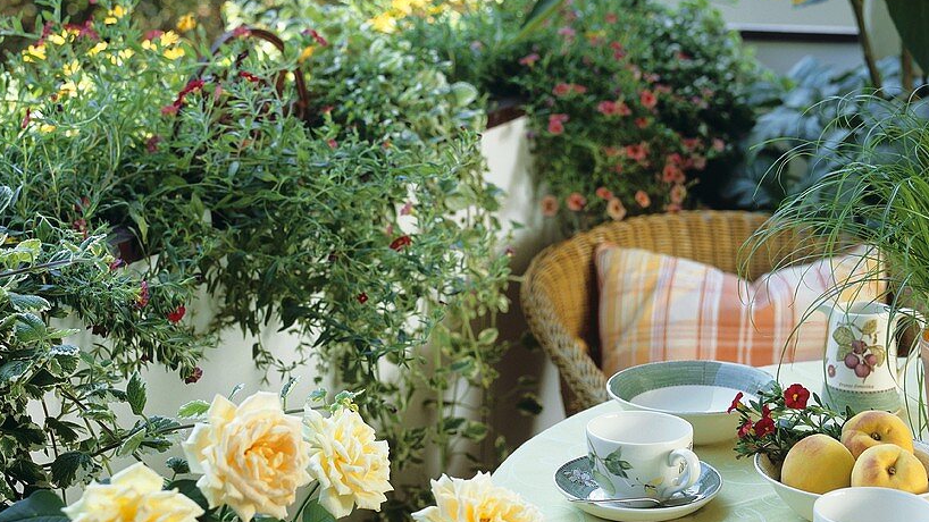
Range to the bowl of peaches near (x=836, y=448)?
1.53m

the camera and the white serving bowl near (x=923, y=452) more than 0.7m apart? Yes or no?
yes

The spot at pixel (x=846, y=386) or the spot at pixel (x=697, y=115): which one is farther away from the camera?
the spot at pixel (x=697, y=115)

How far back from the lens is the striped pillow near (x=717, y=308)?
2.35m

Where along the depth axis is the spot at pixel (x=108, y=120), counting from the camera?
1.75m

Could you estimate how far the spot at pixel (x=543, y=103) is from the camera?
2.66m

How far is the bowl of peaches near (x=836, y=448) away from the striped pillow near (x=717, y=308)?
0.82m

